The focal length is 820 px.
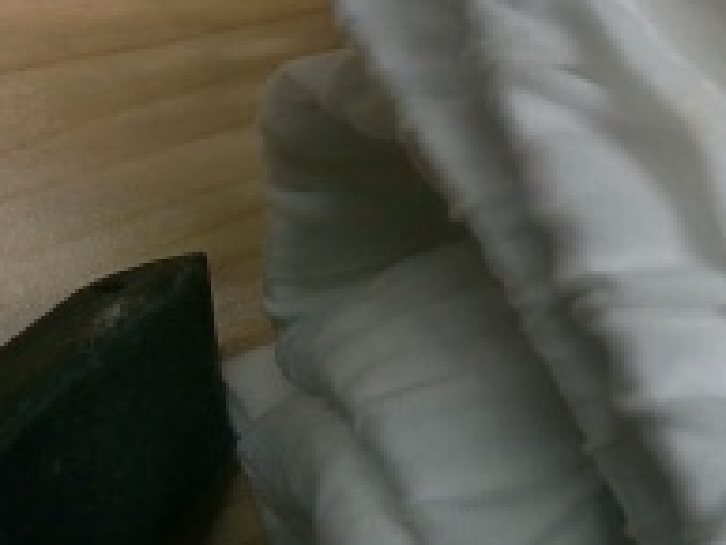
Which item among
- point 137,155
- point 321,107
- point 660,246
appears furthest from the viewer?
point 137,155

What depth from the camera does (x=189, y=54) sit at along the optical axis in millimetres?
119

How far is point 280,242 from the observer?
0.089 meters

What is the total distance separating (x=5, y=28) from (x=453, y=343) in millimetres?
77

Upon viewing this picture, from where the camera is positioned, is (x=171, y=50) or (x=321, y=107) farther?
(x=171, y=50)

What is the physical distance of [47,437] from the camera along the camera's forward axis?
67 mm

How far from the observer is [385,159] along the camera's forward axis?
0.085 metres

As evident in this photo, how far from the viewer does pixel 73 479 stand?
7.0 cm

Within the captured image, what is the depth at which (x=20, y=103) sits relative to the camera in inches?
4.41

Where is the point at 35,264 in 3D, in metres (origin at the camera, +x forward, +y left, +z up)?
(0.104, 0.037, 0.001)

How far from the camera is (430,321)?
7.8 cm

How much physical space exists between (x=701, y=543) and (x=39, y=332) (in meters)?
0.058

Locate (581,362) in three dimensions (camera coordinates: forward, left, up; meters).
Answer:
(0.063, -0.017, -0.007)

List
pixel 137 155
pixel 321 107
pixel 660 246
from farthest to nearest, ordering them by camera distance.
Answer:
1. pixel 137 155
2. pixel 321 107
3. pixel 660 246

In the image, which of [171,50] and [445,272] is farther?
[171,50]

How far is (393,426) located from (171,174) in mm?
53

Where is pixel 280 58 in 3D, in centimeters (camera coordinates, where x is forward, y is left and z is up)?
(12.1, 1.1, 3.1)

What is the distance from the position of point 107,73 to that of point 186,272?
4.4 cm

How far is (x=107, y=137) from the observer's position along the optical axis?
112 mm

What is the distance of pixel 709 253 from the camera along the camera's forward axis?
0.060 m

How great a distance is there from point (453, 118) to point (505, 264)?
13 mm

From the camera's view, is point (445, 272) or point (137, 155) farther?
point (137, 155)
